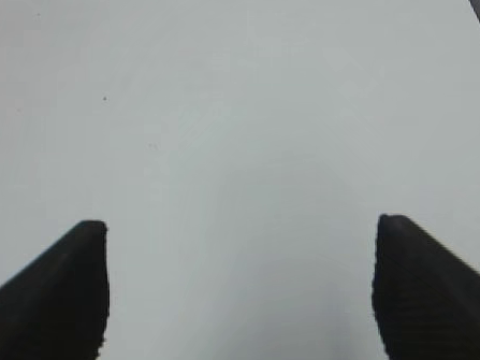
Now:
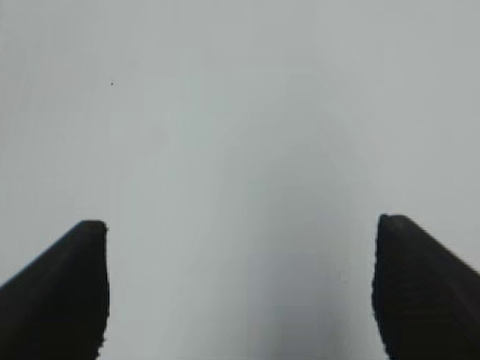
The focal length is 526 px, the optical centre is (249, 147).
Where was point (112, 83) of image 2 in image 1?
[103, 102]
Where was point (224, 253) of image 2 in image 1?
[219, 263]
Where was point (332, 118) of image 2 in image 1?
[326, 128]
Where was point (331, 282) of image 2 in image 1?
[333, 290]
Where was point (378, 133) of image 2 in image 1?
[374, 141]
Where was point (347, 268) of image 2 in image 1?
[350, 275]
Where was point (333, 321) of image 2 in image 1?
[338, 331]
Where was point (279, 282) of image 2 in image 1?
[278, 291]
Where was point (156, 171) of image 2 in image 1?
[147, 184]
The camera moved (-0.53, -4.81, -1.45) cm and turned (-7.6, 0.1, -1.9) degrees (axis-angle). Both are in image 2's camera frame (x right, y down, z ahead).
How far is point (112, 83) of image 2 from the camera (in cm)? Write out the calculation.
In image 1: (103, 102)
Lens distortion: small
Without the rotation = (103, 102) rotated by (7.6, -0.1, 1.9) degrees = (102, 25)
Parallax in y = 25 - 83 = -58 px
Pixels from centre = 25 - 147 = -122 px
Depth = (focal length * move down - pixels from centre * move ahead) / parallax = (526 * (-4.81) - (-122) * (-1.45)) / (-58) = (-2530.06 - 176.9) / (-58) = -2706.96 / (-58) = 46.7 cm
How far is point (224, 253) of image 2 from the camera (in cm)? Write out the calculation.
In image 1: (219, 263)
Lens distortion: small
Without the rotation = (219, 263) rotated by (7.6, -0.1, 1.9) degrees = (216, 190)
Parallax in y = 190 - 253 = -63 px
Pixels from centre = 190 - 147 = 43 px
Depth = (focal length * move down - pixels from centre * move ahead) / parallax = (526 * (-4.81) - 43 * (-1.45)) / (-63) = (-2530.06 - (-62.35)) / (-63) = -2467.71 / (-63) = 39.2 cm
